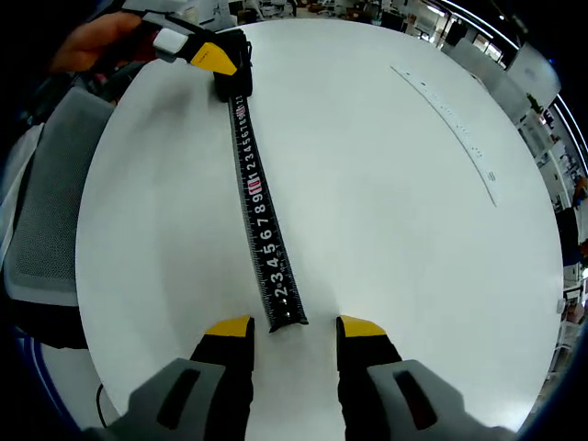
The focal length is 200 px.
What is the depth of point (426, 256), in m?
0.147
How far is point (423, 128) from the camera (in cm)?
21.2
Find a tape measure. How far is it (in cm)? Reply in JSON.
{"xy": [277, 282], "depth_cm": 12.6}
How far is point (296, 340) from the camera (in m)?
0.122
